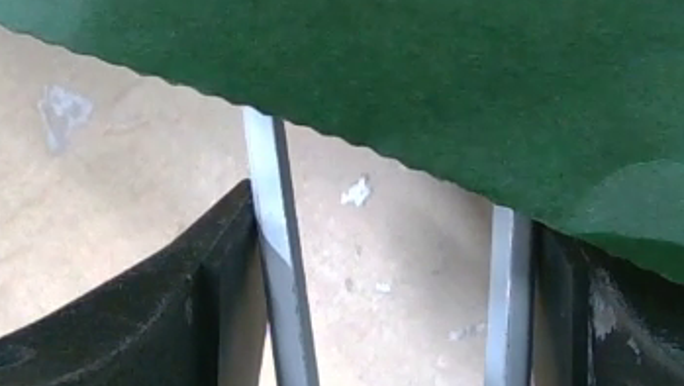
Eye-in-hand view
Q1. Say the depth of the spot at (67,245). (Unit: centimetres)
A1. Close to 23.3 centimetres.

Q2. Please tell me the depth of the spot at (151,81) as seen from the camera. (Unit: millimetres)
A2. It's about 219 millimetres away.

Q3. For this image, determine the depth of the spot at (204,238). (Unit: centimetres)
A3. It's roughly 11.4 centimetres from the lens.

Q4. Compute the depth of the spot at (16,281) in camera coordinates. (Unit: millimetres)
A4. Looks like 239 millimetres.

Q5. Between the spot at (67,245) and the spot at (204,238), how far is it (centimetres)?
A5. I'd say 13.1 centimetres.

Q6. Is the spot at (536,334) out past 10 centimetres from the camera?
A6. Yes.

